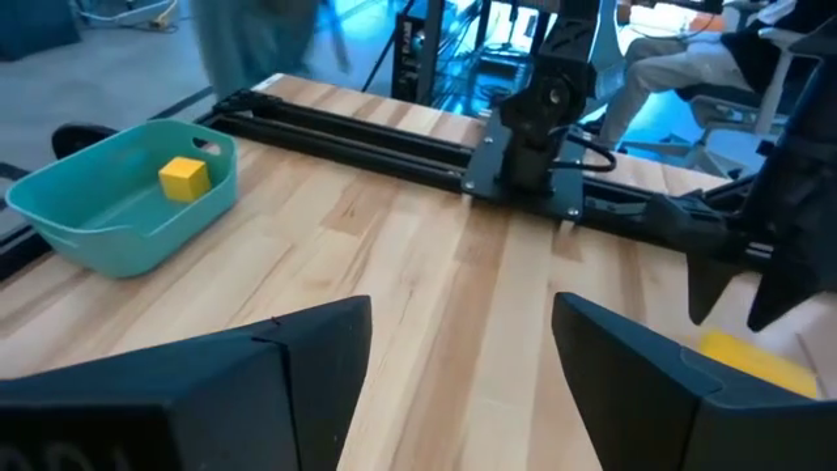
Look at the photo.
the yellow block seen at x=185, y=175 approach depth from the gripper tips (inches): 11.2
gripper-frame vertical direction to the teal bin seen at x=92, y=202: down
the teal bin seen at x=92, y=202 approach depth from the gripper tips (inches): 10.1
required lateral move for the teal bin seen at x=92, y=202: left
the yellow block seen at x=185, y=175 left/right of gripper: left
